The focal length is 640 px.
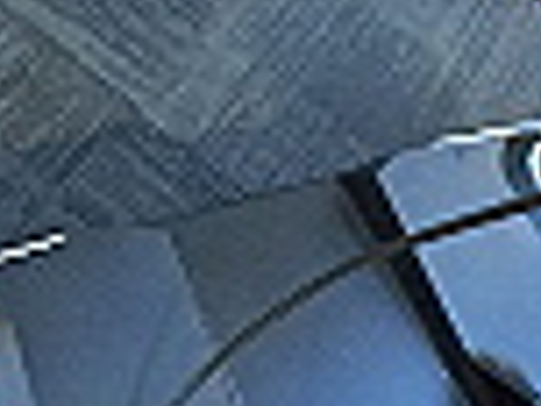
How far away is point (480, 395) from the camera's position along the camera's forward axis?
50.2 cm

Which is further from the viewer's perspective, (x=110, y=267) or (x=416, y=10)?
(x=416, y=10)

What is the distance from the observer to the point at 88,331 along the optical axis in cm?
44.5

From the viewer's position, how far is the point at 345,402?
48.8 centimetres

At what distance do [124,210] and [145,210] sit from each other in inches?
0.99

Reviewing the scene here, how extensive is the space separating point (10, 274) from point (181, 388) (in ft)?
0.484

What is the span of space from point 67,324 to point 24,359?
37 mm

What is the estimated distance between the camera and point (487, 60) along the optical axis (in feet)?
3.393

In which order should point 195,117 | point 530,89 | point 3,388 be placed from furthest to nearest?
point 530,89 > point 195,117 > point 3,388

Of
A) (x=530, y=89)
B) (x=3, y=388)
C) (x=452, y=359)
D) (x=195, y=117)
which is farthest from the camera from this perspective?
(x=530, y=89)

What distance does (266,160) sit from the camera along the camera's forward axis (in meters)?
0.851

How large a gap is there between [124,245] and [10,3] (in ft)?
1.579

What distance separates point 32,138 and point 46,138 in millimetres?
16

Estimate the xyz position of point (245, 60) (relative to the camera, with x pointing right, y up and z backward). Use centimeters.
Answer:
(-3.4, 19.2, -89.6)

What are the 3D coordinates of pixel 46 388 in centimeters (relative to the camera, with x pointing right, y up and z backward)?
(-15.2, -12.5, -42.0)

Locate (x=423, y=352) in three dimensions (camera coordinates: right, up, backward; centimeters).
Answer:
(12.8, -12.5, -52.4)

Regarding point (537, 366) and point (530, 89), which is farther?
point (530, 89)

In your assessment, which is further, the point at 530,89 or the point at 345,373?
the point at 530,89

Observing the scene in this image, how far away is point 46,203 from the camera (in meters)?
0.741

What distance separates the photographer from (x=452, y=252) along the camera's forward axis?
21.83 inches

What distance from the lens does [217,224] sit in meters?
0.541

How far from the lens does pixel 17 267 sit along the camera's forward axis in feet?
1.504

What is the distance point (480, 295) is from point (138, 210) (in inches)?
16.22
